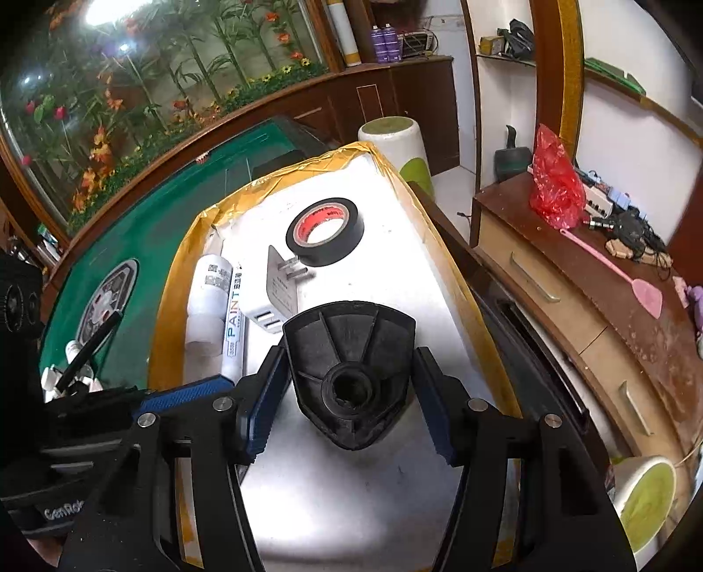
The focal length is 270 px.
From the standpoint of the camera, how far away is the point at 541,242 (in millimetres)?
639

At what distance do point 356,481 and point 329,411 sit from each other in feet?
0.144

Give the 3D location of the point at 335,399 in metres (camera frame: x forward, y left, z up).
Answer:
(0.104, 0.005, -0.045)

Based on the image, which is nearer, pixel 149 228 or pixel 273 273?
pixel 273 273

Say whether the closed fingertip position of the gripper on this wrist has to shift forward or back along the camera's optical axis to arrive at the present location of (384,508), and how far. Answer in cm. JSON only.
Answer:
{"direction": "back", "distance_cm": 3.2}

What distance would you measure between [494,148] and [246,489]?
54.10 inches

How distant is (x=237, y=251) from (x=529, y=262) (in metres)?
0.830

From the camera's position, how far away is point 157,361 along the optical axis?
5.77 inches

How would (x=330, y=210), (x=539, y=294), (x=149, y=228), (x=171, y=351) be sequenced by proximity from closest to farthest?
1. (x=171, y=351)
2. (x=330, y=210)
3. (x=149, y=228)
4. (x=539, y=294)

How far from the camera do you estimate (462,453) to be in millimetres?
66

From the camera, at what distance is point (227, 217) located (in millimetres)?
242

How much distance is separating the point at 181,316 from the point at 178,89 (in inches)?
52.81

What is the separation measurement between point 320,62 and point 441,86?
647 millimetres

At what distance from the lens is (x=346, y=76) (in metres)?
1.013

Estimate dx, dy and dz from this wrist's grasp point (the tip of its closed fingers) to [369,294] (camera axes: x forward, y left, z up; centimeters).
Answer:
(3.9, -1.2, 3.3)

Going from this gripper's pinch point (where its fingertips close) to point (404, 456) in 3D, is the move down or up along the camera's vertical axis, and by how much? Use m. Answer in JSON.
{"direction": "down", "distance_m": 0.044}

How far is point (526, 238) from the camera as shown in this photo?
67.0 centimetres

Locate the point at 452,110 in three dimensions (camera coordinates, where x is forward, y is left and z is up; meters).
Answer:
(1.213, -0.596, 1.014)

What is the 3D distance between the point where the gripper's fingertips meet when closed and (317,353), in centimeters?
2.0

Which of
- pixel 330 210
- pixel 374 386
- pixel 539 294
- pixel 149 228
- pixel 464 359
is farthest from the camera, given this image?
pixel 539 294

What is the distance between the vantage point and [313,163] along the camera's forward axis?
231 mm

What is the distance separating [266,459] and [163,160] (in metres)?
1.363

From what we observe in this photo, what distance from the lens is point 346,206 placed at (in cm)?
19.3

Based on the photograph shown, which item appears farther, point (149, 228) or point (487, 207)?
point (487, 207)

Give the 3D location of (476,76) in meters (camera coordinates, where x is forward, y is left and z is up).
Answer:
(0.722, -0.503, 0.828)

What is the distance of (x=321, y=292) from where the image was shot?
0.588ft
